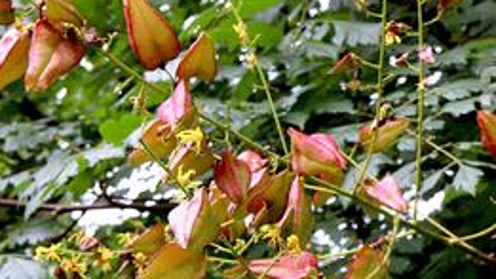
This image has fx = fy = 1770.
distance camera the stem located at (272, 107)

759 millimeters.

